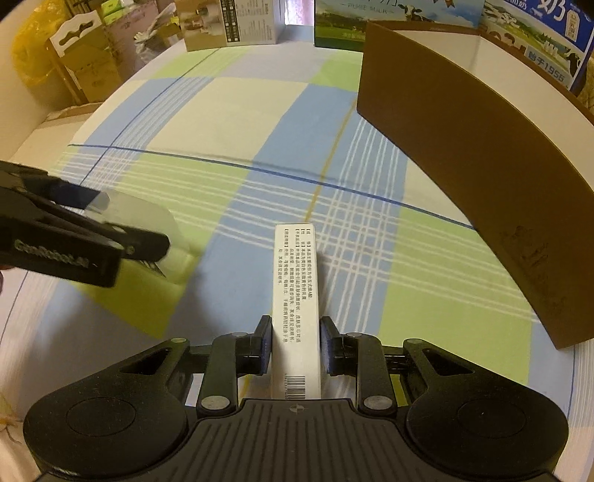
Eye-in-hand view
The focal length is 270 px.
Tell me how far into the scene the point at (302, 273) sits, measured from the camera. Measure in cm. Around 14.7 centimeters
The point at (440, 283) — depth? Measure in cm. Around 20.1 centimeters
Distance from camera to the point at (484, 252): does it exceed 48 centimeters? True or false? False
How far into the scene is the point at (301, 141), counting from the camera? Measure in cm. Around 27.3 centimeters
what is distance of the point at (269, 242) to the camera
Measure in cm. Around 22.1 centimeters
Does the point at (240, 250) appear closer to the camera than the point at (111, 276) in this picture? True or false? False
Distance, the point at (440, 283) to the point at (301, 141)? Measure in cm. Around 19.4 centimeters
